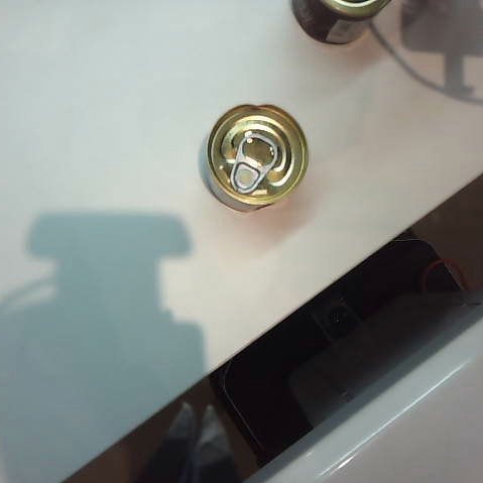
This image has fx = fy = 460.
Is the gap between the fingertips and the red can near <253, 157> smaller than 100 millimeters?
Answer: no
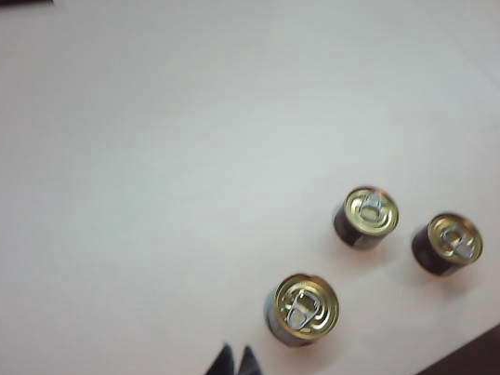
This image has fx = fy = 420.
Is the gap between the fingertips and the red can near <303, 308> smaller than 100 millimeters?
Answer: no
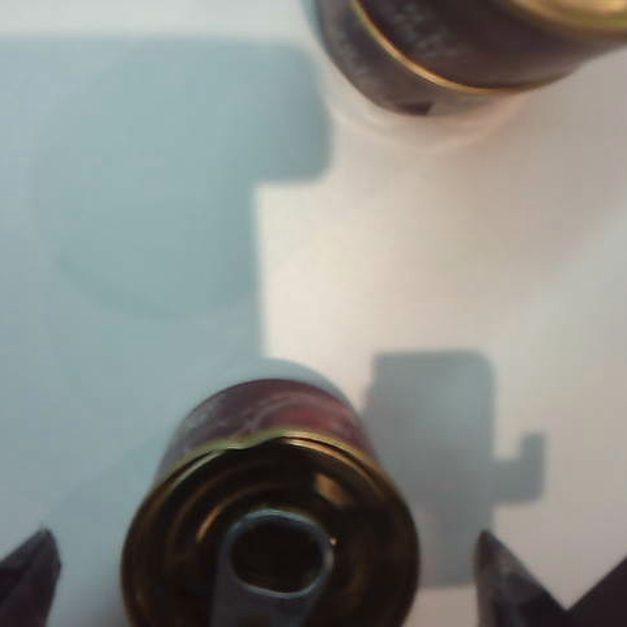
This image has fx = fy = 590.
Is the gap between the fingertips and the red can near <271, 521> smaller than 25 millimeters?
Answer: yes
